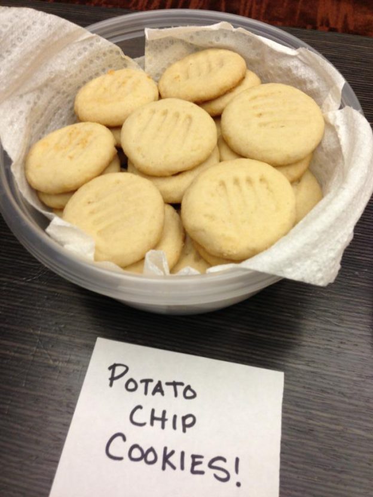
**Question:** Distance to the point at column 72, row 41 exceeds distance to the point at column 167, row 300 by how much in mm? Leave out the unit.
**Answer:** 85

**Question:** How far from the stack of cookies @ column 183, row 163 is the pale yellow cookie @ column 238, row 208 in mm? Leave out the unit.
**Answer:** 40

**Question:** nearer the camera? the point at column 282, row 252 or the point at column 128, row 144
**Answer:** point at column 282, row 252

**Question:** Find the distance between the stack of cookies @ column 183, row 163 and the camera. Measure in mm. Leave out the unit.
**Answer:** 323

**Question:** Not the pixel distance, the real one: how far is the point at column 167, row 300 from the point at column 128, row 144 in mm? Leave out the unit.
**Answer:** 93

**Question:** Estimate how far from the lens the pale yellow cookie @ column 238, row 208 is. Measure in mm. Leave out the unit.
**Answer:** 304

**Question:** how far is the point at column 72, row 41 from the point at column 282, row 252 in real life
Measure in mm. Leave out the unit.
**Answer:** 186

